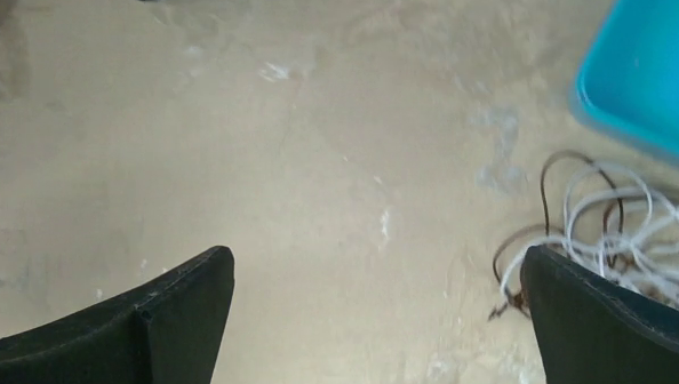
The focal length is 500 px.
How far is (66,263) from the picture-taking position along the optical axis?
0.44 m

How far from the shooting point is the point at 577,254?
293mm

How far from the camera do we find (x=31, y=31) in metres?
0.44

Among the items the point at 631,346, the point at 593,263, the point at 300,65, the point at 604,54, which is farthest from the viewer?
the point at 300,65

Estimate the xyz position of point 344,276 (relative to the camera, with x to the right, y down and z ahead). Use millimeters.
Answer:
(4, 60, 353)

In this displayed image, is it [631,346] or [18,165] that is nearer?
[631,346]

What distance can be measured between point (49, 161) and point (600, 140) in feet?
1.42

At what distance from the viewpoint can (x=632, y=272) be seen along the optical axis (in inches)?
11.16

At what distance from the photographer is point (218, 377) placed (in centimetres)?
39.5

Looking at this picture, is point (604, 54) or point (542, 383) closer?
point (604, 54)

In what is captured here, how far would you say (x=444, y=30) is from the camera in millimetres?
320

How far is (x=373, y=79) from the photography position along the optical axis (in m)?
0.34

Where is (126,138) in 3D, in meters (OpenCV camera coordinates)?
(-0.169, -0.042, 0.414)

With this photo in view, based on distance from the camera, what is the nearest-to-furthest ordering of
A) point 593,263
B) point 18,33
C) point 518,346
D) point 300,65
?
point 593,263 < point 518,346 < point 300,65 < point 18,33

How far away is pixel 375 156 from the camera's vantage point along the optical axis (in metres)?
0.34

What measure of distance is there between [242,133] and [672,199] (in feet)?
0.95

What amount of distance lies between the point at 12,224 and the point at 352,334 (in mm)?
327

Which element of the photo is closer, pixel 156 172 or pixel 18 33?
pixel 156 172

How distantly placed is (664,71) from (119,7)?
0.39 meters

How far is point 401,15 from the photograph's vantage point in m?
0.33

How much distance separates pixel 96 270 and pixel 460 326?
0.998 feet

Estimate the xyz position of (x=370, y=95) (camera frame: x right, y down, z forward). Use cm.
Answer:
(2.2, -6.6, 33.9)
